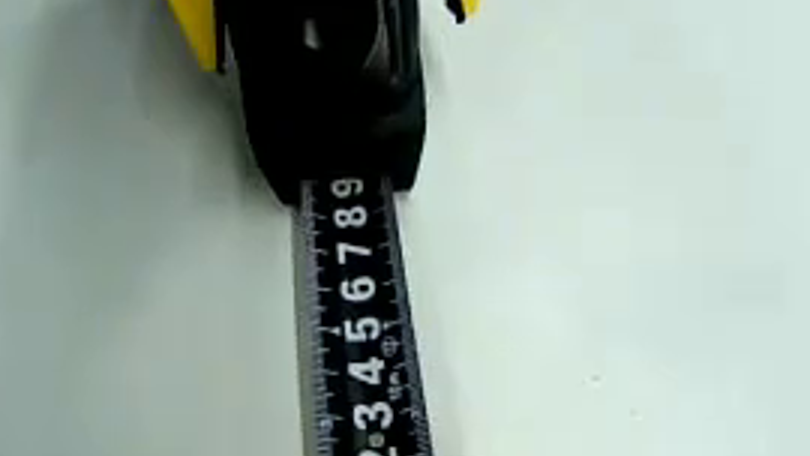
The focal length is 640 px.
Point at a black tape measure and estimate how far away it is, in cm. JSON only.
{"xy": [358, 355], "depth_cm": 13.4}
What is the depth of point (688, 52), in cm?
19.7
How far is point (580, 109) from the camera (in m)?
0.184
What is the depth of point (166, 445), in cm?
13.4
